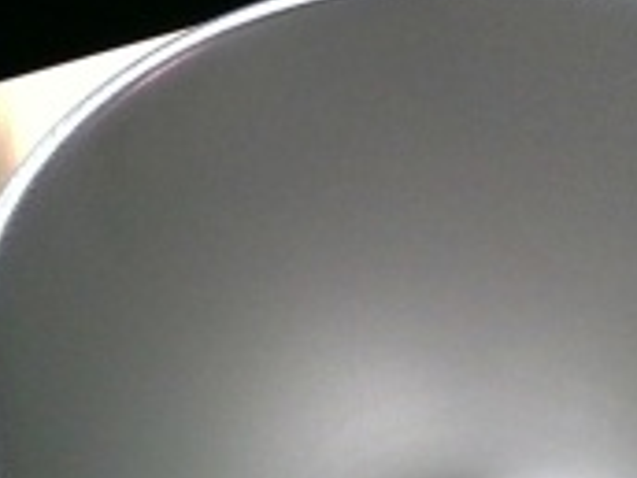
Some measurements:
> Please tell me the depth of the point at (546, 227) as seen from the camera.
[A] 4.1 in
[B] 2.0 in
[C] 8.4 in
A
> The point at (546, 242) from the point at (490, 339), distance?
0.7 in
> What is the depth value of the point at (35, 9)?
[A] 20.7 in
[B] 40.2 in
B
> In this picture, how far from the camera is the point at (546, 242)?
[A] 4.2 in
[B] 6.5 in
A
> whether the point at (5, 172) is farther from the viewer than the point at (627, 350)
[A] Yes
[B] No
A
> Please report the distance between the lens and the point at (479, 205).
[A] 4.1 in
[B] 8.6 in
A
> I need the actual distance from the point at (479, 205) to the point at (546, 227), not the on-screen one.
0.4 in
